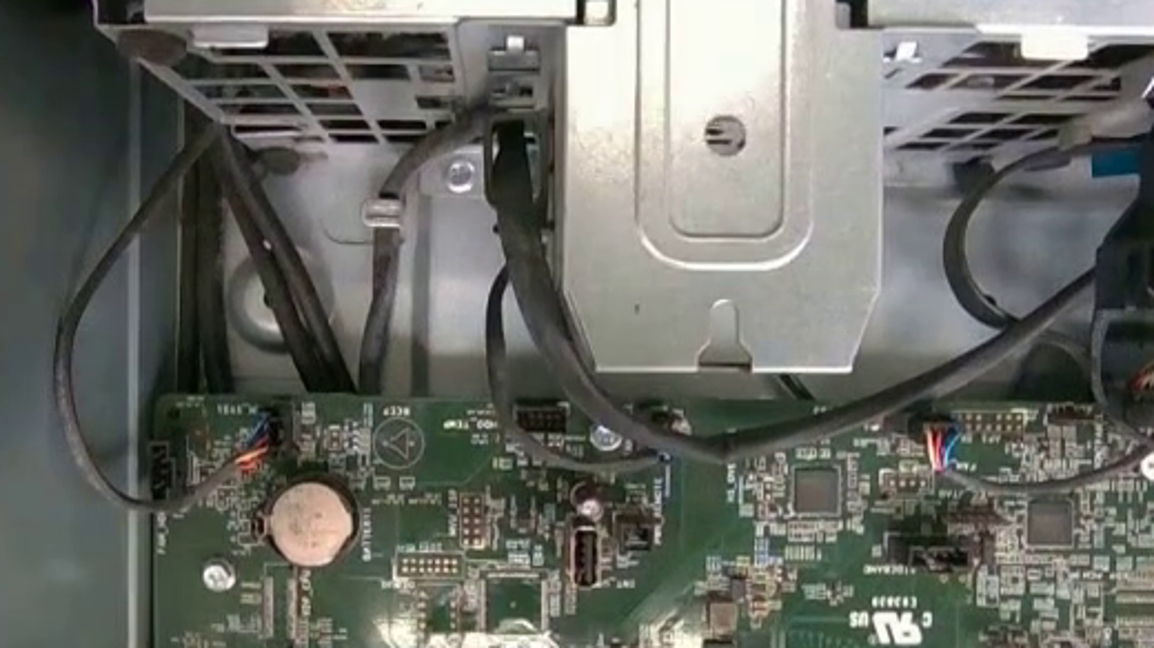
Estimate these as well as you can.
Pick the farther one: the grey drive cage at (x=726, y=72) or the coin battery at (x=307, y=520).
The coin battery.
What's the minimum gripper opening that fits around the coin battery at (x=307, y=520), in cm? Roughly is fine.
2 centimeters.
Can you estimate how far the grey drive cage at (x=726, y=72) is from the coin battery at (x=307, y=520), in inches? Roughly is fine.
5 inches.
